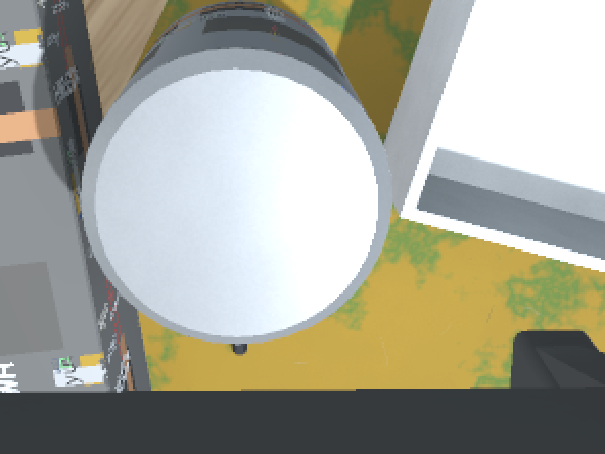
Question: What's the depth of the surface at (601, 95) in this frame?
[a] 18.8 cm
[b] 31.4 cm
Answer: b

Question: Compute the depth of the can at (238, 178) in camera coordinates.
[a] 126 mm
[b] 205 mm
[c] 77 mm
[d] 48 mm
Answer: b

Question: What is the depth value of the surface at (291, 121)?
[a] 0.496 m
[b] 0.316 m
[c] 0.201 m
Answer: c

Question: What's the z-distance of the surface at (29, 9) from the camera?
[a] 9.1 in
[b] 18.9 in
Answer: a

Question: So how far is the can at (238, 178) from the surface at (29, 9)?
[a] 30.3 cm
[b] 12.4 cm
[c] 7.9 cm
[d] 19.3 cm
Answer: c

